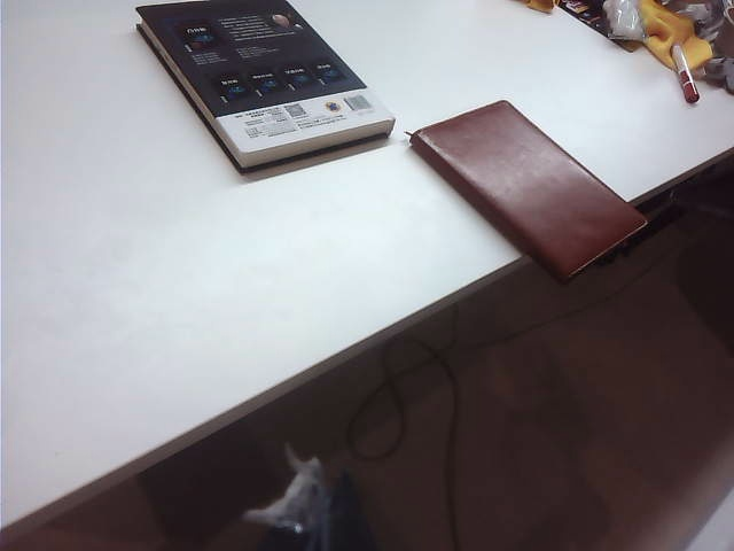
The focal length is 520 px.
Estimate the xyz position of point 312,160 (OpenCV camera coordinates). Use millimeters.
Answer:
(-63, -114, 509)

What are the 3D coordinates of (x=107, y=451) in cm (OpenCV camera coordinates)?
(-16.0, 10.4, 31.1)

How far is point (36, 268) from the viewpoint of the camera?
371 millimetres

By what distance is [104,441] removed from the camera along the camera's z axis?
314 mm

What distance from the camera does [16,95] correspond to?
1.530ft

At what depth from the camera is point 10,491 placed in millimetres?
287

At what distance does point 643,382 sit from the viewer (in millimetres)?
1416

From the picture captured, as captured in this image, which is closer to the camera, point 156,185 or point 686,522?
point 156,185

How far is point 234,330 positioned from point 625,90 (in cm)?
67.5

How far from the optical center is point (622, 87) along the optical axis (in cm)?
76.2

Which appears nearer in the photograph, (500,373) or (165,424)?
(165,424)

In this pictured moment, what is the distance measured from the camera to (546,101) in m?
0.69

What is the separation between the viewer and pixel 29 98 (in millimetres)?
468

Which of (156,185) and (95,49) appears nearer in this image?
(156,185)

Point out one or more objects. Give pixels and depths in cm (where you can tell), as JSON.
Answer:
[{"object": "cable", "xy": [390, 402]}, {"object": "red pen", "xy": [687, 75], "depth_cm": 80.5}]

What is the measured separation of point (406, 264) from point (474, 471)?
2.785 feet

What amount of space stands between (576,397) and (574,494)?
0.25m

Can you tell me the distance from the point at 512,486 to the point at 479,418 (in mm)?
160
